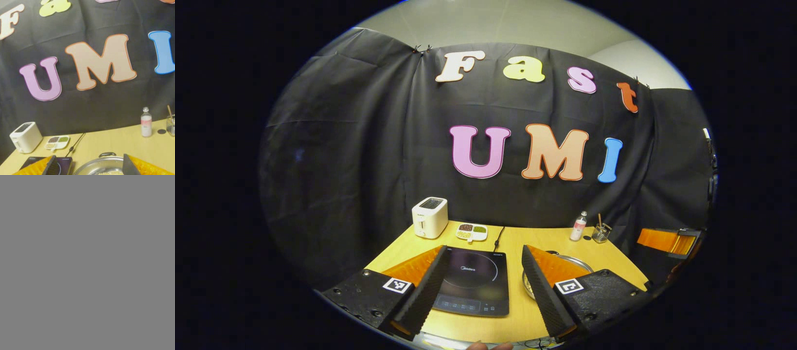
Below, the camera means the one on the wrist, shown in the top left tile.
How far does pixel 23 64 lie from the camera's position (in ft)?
2.602

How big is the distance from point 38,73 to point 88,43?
374 millimetres

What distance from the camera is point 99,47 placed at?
719 mm

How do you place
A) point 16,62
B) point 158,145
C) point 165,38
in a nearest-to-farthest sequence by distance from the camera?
point 158,145
point 165,38
point 16,62

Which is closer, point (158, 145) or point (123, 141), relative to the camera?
point (158, 145)

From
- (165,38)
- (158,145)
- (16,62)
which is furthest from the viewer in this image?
(16,62)

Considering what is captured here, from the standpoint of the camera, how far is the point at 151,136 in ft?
2.092

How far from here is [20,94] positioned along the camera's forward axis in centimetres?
83.1

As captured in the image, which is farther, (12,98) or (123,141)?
(12,98)

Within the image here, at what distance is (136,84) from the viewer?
733 mm

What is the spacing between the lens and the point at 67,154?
23.52 inches

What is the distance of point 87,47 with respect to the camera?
28.56 inches

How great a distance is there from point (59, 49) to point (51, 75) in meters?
0.189

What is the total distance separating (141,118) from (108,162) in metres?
0.325

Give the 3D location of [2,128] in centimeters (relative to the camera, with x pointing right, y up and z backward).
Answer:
(-63.9, -31.8, -78.0)

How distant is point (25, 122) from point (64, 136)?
1.051ft

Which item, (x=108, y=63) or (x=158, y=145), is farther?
(x=108, y=63)

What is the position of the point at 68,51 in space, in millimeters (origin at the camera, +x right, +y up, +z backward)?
(-113, 245, -744)

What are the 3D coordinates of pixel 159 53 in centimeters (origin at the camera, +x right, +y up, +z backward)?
(42.5, 24.5, -67.3)

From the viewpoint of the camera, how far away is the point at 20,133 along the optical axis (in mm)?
659

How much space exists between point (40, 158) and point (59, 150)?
152 millimetres

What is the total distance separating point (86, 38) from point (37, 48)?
0.315 meters

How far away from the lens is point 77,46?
0.731 meters
